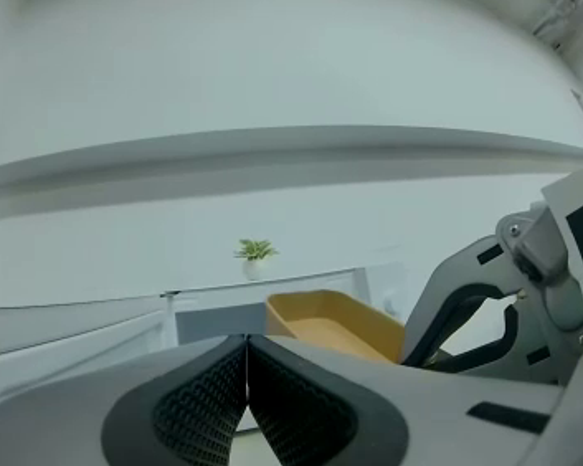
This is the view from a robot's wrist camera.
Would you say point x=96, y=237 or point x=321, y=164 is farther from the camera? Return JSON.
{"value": "point x=321, y=164"}
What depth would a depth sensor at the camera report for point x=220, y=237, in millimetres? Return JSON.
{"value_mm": 811}
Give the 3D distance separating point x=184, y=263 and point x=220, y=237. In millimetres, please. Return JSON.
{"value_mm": 150}
